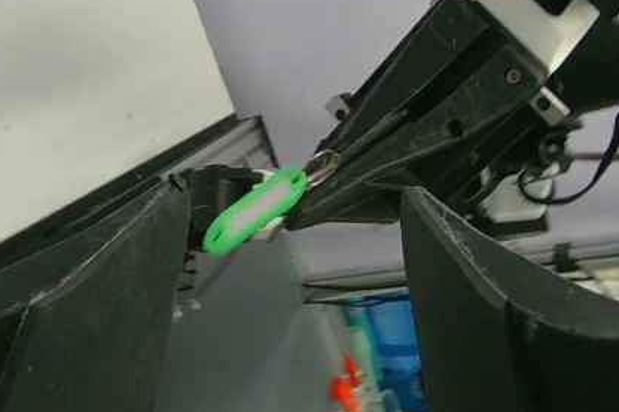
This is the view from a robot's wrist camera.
green tag (x, y) ... column 255, row 208
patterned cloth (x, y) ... No patterned cloth in view.
